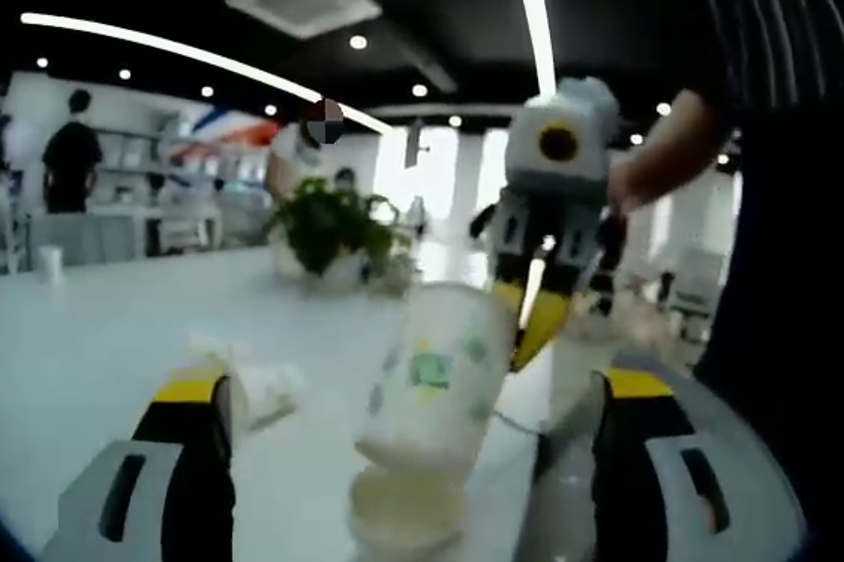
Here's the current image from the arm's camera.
If pixel rows were numbered from the bottom of the photo upward, which of the potted plant or the paper cup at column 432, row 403 would sit on a higher-numbered row?
The potted plant
A graduated filter darkens the photo progressively toward its top edge. Which of the paper cup or the potted plant gets darkened more?
The potted plant
Would a sleeve tailored to the paper cup be too loose on the potted plant?
No
Would the gripper need to open wider for the potted plant than for the paper cup?
Yes
